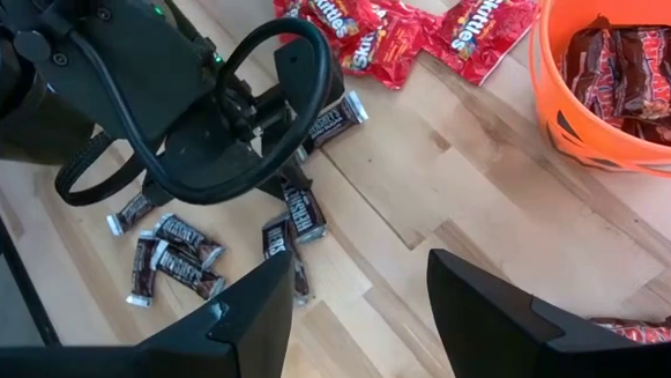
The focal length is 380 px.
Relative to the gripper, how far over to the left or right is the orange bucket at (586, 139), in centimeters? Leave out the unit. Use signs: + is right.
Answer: 13.1
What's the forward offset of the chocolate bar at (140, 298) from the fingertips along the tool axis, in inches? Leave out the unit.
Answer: 9.1
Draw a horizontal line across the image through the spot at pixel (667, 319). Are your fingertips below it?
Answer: No
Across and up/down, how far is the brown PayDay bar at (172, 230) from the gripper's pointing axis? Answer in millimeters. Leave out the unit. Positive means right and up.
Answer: [-177, -103]
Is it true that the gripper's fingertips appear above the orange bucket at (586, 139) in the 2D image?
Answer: No
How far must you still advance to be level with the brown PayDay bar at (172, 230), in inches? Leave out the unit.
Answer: 9.9
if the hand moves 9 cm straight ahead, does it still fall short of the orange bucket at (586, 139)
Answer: Yes
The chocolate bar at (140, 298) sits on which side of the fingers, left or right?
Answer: left
